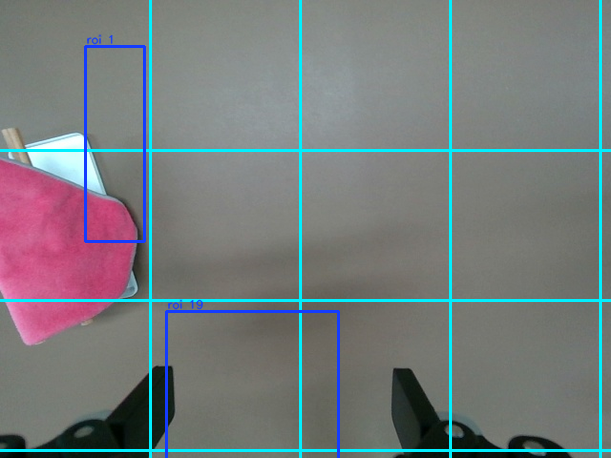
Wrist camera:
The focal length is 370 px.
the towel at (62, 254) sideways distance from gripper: 28.9 cm left
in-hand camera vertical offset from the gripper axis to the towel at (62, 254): 1.2 cm up
